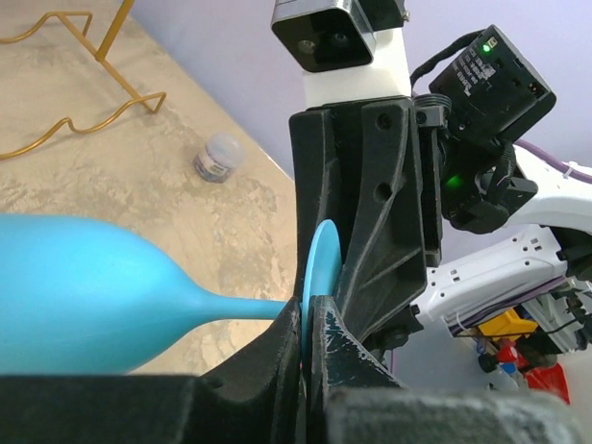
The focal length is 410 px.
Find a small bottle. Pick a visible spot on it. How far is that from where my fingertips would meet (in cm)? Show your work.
Where the fingertips would meet: at (314, 304), depth ≈ 14.8 cm
Small bottle: at (220, 158), depth ≈ 61.1 cm
Forward = object depth - fingertip depth = 61.1 - 14.8 = 46.3 cm
Right of the fingertips ≈ -16.3 cm
Down from the fingertips ≈ -13.8 cm
Distance = sqrt(forward^2 + right^2 + down^2) = sqrt(46.3^2 + (-16.3)^2 + (-13.8)^2) = 51.0 cm
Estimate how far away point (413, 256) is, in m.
0.218
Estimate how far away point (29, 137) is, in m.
0.464
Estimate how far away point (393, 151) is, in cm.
19.1
